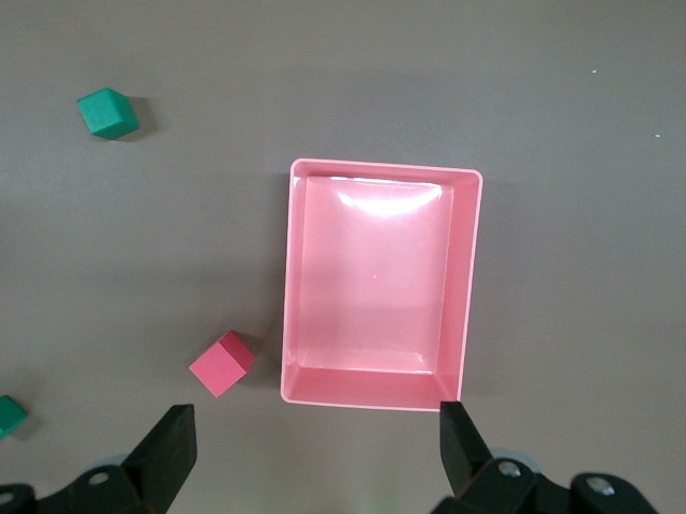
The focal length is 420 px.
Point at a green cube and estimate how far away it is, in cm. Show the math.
Pixel: (108, 112)
Opposite edges: (87, 123), (130, 104)
Apparent size = √((130 − 87)² + (123 − 104)²) = 47 px
Real size ≈ 6.4 cm
Depth = focal length × real size / apparent size = 420 × 6.4 / 47 = 57.2 cm
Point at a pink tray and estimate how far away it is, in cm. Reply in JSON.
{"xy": [382, 235], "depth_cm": 62.1}
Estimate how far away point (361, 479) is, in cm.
67.3
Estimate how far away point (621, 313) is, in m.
0.63
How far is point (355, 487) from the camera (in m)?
0.68
